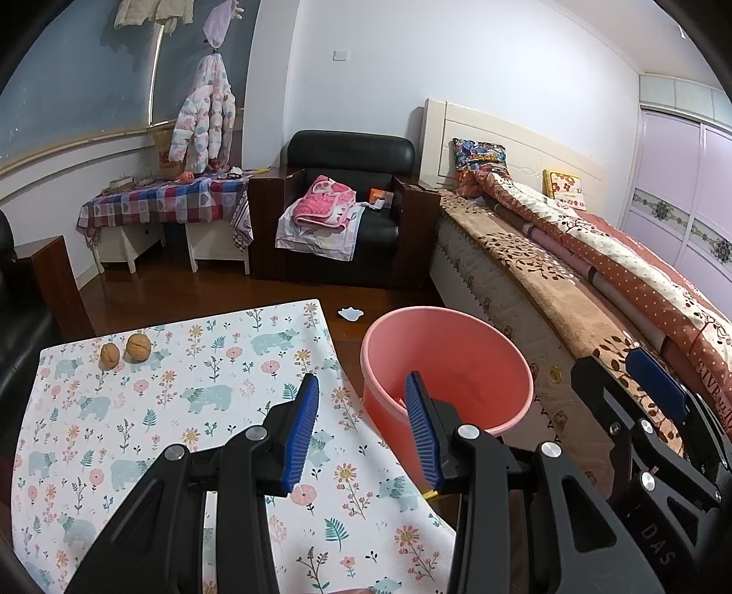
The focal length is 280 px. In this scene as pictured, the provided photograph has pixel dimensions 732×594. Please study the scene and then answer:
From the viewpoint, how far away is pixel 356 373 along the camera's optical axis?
987mm

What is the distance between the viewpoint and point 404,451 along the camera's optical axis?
0.29 m

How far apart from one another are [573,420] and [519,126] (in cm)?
196.3

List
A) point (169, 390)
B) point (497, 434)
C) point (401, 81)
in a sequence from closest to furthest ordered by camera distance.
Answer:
point (497, 434)
point (169, 390)
point (401, 81)

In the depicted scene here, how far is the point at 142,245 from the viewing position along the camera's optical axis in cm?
145.7

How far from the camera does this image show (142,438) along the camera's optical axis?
210 millimetres

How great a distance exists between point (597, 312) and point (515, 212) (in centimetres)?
74.5

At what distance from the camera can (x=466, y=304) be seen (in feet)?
3.30

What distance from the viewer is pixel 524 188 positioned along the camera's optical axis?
1.34 metres

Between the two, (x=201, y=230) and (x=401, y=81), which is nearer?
(x=201, y=230)

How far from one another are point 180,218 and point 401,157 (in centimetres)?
134.7

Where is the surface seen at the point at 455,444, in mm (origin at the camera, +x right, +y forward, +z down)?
(27, 73, 40)

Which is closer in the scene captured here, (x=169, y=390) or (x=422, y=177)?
(x=169, y=390)

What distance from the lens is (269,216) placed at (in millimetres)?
1233

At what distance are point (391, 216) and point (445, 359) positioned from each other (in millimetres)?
1108

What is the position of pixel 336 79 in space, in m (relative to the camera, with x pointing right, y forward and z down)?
(-0.182, 1.414, -1.546)

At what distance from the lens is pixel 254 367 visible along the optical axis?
0.33 m

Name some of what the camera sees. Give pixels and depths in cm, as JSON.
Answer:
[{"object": "white scrap", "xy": [350, 313], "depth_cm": 127.1}, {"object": "table", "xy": [182, 411], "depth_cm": 25.4}, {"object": "bucket", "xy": [445, 365], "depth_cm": 44.9}]
